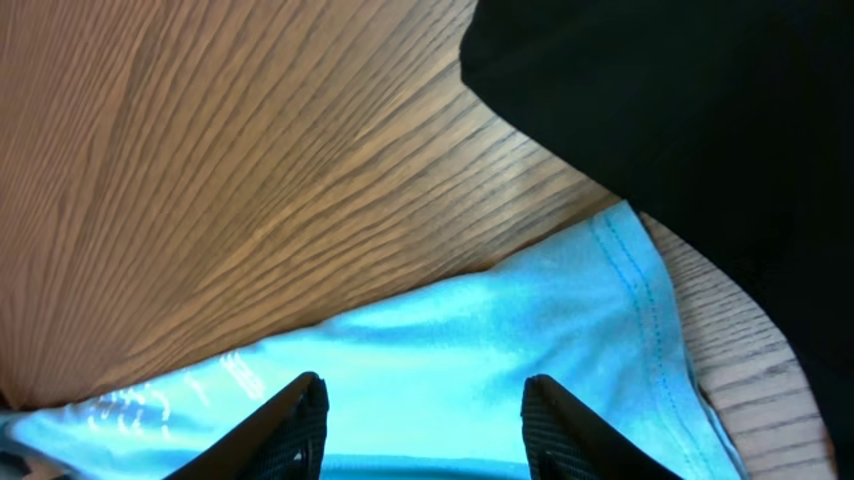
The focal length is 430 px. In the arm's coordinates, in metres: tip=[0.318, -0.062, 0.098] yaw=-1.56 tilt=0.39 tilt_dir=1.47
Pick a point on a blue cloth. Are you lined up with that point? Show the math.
Blue cloth: pixel (567, 315)
Spot straight below the gripper: (518, 233)
Offset right in the image ≈ 0.025 m
Offset up in the image ≈ -0.033 m
Image right, in the arm's axes = (cos(yaw), sin(yaw)) = (cos(-1.56), sin(-1.56)) = (0.011, -1.000)
Image up, in the arm's axes = (-sin(yaw), cos(yaw)) = (1.000, 0.011)
Move = offset right × image right + offset up × image up = 0.025 × (0.011, -1.000) + (-0.033) × (1.000, 0.011) = (-0.033, -0.025) m
Goal = tip + move = (0.318, -0.062) + (-0.033, -0.025) = (0.285, -0.087) m
Length of the move = √((-0.033)² + (-0.025)²) = 0.041 m
Lined up (within 0.02 m)? 0.041 ≥ 0.02, so no
